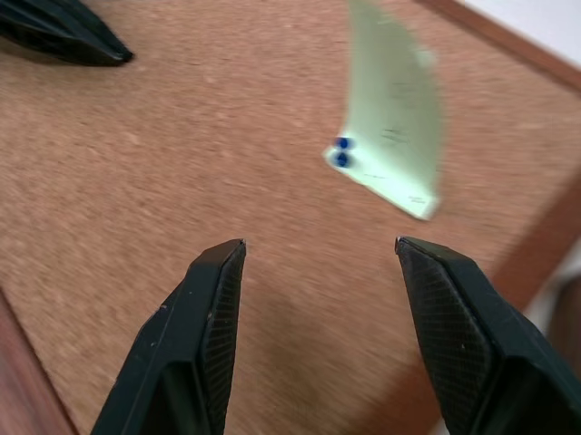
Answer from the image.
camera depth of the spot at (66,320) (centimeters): 12.1
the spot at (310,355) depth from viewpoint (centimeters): 11.9
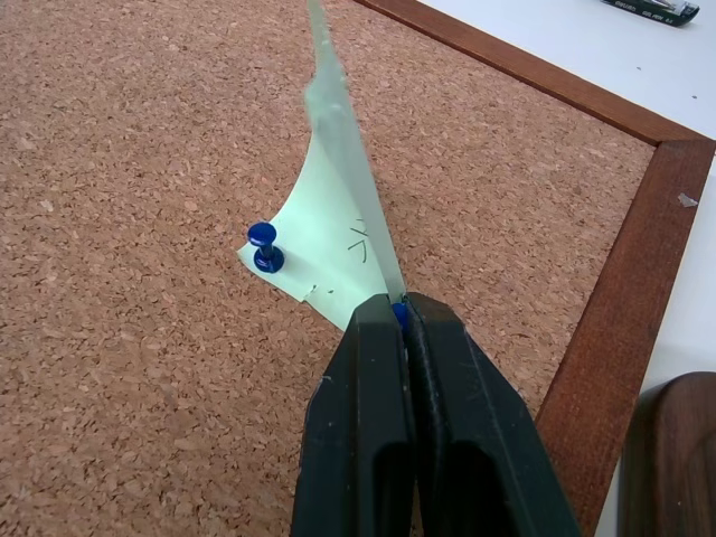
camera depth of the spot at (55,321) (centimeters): 9.7
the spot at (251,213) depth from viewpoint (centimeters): 12.1
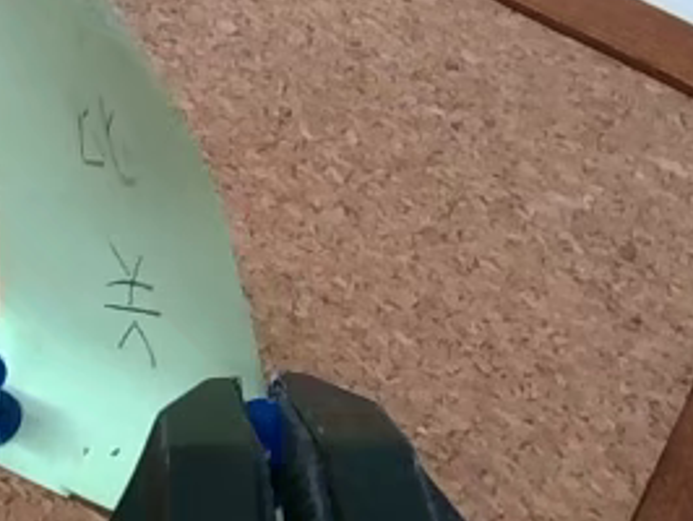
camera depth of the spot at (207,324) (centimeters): 11.0
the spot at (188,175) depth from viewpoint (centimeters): 10.7
